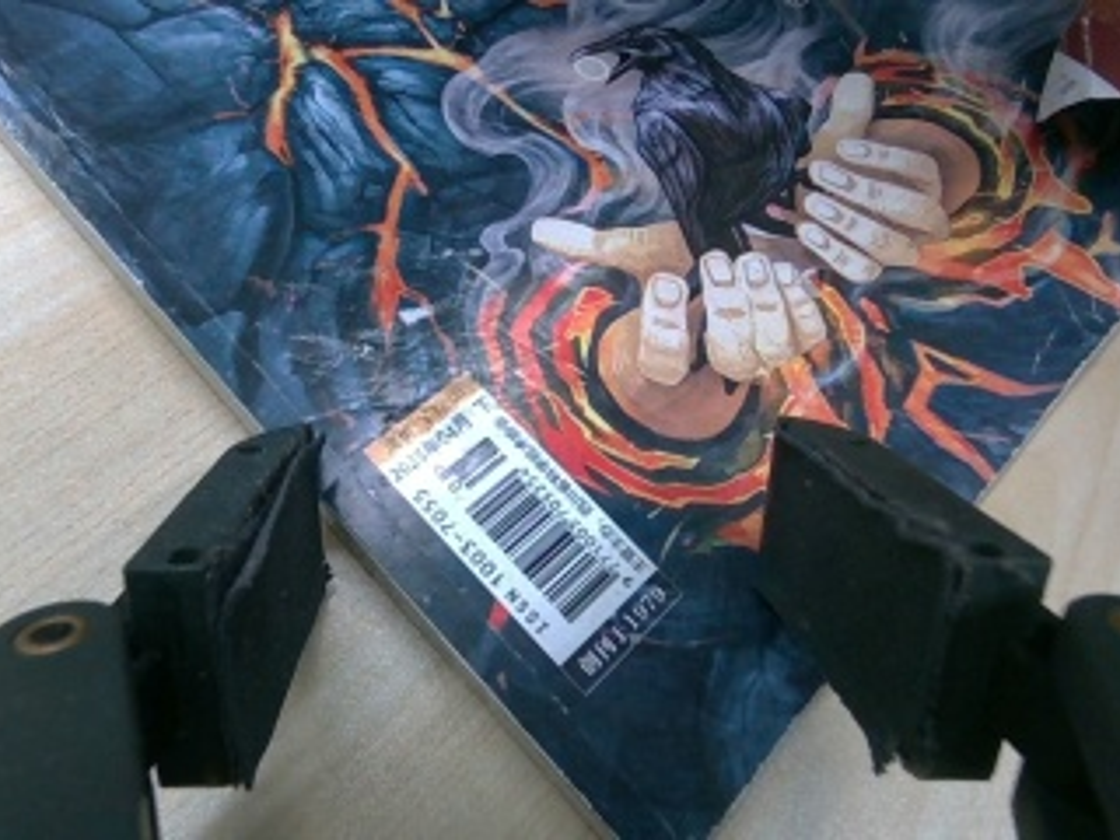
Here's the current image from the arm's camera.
the barcode label at 582,589 size along longest axis	43 mm.
shallower of the barcode label at 582,589 and the magazine at 530,236	The barcode label.
the barcode label at 582,589_width	19 mm.
